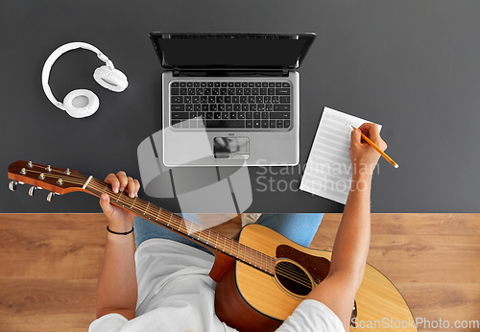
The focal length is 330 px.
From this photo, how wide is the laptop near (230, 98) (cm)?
33.0 centimeters
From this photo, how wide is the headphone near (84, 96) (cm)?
17.4 centimeters
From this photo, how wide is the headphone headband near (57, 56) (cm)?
15.5 centimeters
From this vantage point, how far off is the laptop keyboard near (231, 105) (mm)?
812 millimeters
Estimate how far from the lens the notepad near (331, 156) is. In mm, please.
834 millimeters
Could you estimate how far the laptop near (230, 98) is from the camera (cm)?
81.2 centimeters
